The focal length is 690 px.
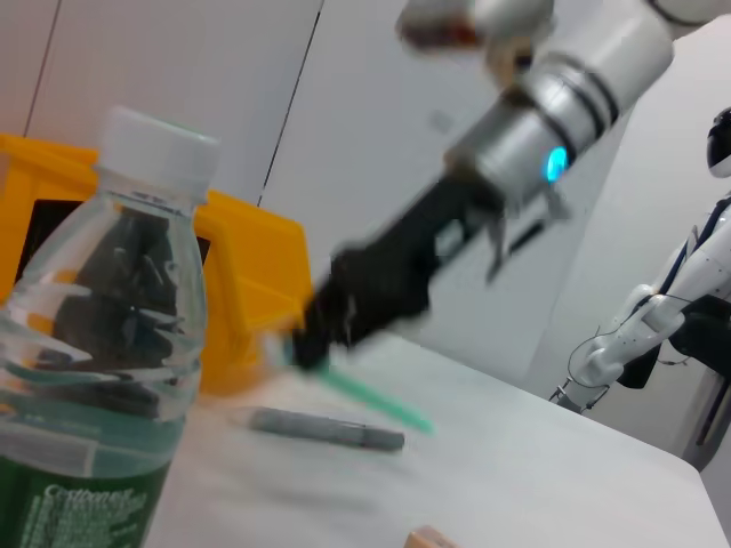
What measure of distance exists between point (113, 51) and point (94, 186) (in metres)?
0.178

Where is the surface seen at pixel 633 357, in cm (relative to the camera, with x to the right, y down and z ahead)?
(75.5, 22.2, 192.5)

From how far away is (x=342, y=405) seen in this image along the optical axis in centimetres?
55.6

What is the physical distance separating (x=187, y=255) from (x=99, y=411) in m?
0.049

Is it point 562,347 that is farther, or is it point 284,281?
point 562,347

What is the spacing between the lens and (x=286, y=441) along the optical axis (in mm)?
459

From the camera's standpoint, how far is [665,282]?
204.6 centimetres

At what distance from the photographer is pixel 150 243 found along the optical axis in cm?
19.4

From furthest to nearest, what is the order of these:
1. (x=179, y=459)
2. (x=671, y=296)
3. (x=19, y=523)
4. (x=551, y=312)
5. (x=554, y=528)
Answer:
(x=671, y=296) → (x=551, y=312) → (x=554, y=528) → (x=179, y=459) → (x=19, y=523)

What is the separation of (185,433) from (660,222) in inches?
92.94

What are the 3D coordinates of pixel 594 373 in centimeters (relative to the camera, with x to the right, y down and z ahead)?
(66.3, 27.2, 196.7)

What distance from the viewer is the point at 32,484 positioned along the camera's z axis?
18.8cm

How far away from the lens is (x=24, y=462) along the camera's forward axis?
0.612 feet

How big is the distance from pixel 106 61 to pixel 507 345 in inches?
21.10

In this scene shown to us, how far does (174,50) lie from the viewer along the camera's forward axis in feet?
2.185

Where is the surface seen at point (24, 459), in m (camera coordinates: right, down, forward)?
(-0.088, 0.048, 0.186)

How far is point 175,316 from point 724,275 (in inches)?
73.67

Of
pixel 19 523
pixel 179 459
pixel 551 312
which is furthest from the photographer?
pixel 551 312

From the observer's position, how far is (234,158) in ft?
2.754

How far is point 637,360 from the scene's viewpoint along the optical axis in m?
2.000

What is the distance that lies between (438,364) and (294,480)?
0.403m

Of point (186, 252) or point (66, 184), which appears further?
point (66, 184)

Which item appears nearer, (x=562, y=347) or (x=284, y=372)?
(x=284, y=372)
